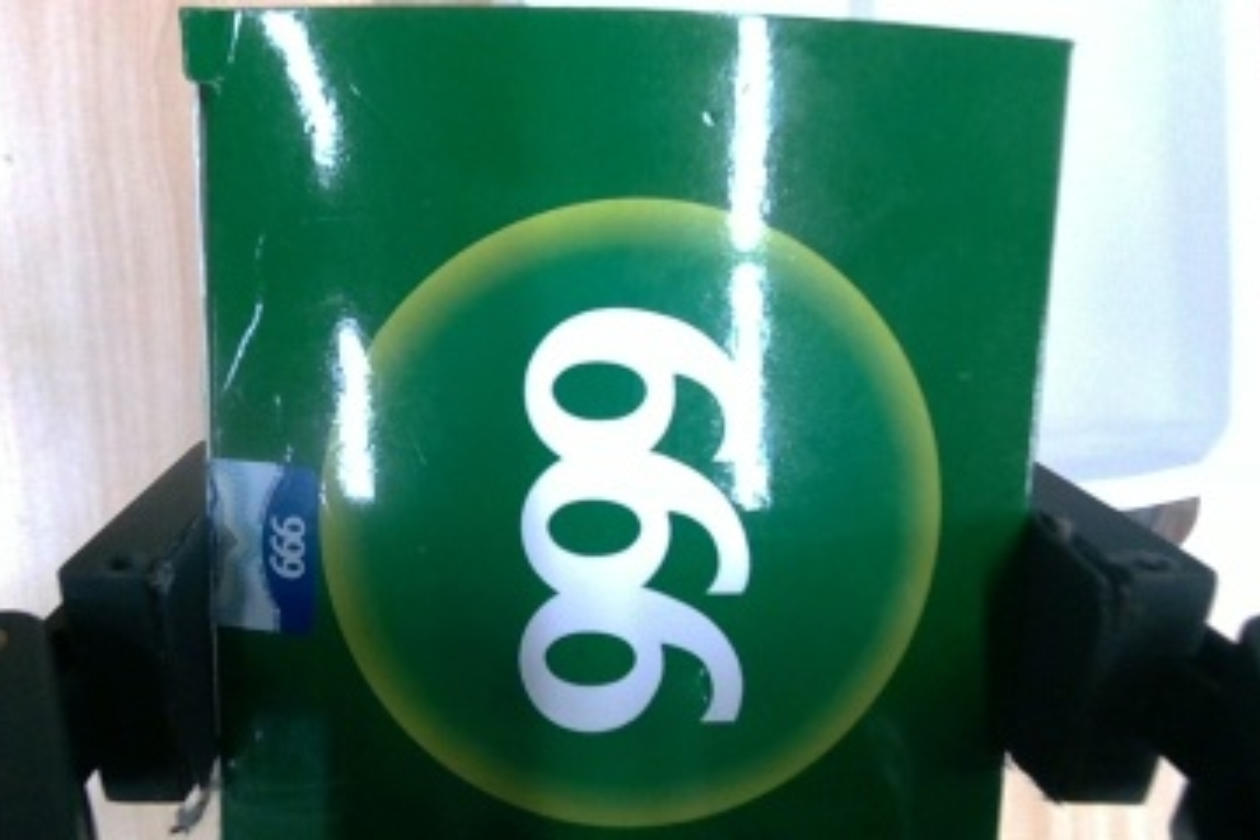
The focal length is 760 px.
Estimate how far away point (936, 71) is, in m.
0.065
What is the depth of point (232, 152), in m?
0.066
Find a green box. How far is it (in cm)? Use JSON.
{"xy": [628, 250], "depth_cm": 6.7}
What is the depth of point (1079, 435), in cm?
32.8
